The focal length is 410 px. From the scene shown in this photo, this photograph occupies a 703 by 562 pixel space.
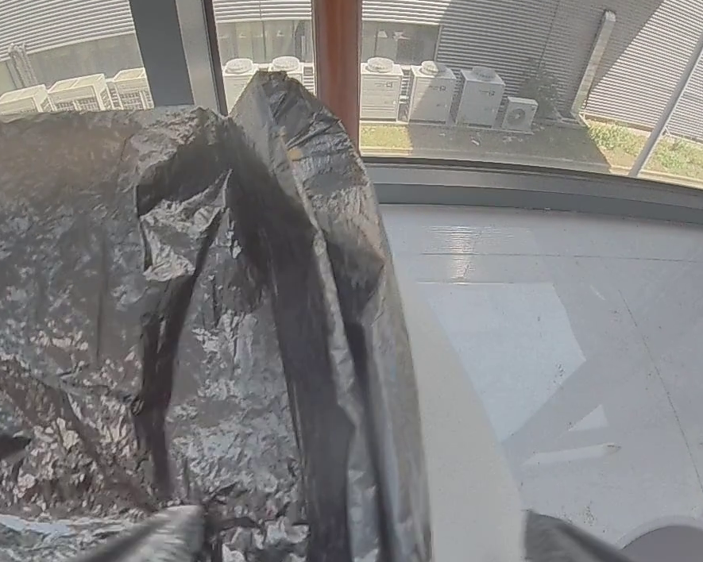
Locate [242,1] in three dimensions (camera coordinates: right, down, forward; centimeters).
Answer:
(-18.2, -47.5, 61.7)

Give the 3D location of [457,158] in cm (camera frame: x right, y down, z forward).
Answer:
(23.3, -27.1, 87.8)

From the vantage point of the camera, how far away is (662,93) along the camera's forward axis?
749mm

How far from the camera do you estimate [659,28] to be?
0.641 metres

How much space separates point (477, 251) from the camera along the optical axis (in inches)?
31.06

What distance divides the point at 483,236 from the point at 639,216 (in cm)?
46.3

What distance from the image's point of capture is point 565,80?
29.26 inches

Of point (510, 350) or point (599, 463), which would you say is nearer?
point (599, 463)

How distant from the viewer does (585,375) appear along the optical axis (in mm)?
621

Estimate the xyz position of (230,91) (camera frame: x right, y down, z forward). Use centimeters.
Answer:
(-22.8, -36.3, 73.8)

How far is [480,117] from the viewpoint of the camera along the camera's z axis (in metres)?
0.809

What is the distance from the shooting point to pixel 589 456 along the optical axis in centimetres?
53.1

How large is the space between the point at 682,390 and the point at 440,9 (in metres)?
0.803

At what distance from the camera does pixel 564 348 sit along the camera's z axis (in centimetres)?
65.5

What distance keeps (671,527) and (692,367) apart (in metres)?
0.543

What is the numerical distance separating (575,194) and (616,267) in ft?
0.620

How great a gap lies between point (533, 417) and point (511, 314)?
0.192 metres

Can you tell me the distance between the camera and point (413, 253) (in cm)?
77.0

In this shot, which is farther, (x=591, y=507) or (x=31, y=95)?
(x=31, y=95)

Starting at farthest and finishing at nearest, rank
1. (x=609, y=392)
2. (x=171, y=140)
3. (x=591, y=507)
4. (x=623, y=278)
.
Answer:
(x=623, y=278) > (x=609, y=392) > (x=591, y=507) > (x=171, y=140)

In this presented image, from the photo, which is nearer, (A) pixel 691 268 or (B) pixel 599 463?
(B) pixel 599 463

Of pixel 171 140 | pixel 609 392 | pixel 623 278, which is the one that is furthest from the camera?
pixel 623 278

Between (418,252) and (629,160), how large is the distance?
619 millimetres
